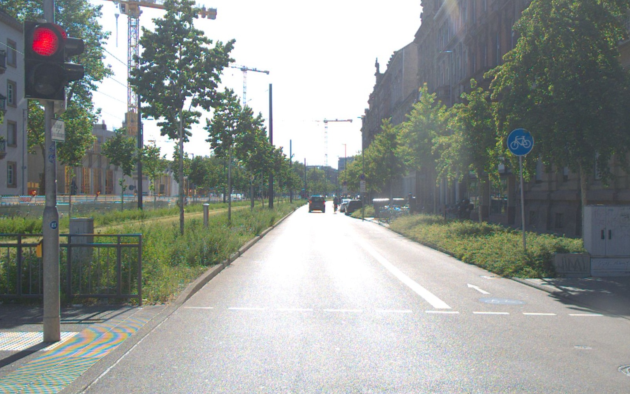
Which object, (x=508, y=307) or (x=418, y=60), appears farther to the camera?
(x=418, y=60)

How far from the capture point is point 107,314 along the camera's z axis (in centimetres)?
879

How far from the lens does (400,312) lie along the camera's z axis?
370 inches

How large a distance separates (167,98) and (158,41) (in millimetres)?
1274

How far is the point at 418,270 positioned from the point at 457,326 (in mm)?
6917

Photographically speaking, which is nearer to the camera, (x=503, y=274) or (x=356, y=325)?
(x=356, y=325)

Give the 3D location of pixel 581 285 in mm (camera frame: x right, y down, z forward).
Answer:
(4934, 1557, 12238)

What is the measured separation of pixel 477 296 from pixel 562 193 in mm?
19166

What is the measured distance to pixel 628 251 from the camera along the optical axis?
14269 millimetres

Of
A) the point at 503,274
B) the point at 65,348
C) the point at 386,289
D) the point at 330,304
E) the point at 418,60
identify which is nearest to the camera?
the point at 65,348

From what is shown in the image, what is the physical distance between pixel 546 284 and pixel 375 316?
5.22 metres

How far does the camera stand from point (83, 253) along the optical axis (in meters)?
11.5

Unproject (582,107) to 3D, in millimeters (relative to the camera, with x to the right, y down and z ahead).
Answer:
(5824, -1844, 14421)

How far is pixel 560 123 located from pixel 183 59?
9.21 metres

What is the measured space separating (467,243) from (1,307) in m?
13.6

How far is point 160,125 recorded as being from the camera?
55.2 feet

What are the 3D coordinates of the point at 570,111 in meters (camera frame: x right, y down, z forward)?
(5.59, -1.78, 14.51)

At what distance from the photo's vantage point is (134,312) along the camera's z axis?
8.83 metres

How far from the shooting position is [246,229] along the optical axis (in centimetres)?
2551

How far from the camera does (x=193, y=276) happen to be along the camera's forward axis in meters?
12.2

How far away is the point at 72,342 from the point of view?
692 centimetres

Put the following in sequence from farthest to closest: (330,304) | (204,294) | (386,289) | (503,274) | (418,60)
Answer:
(418,60)
(503,274)
(386,289)
(204,294)
(330,304)

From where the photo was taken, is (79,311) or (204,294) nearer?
(79,311)
